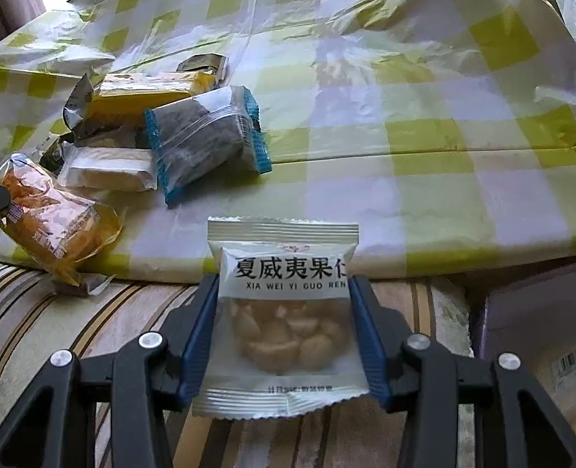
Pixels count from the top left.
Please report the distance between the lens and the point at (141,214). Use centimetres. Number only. 21.6
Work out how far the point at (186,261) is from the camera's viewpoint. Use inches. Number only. 7.3
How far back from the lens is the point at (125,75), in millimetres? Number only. 243
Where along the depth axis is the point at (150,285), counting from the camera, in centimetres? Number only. 18.8
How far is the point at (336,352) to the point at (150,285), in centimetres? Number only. 13.8
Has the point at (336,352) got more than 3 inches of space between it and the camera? Yes
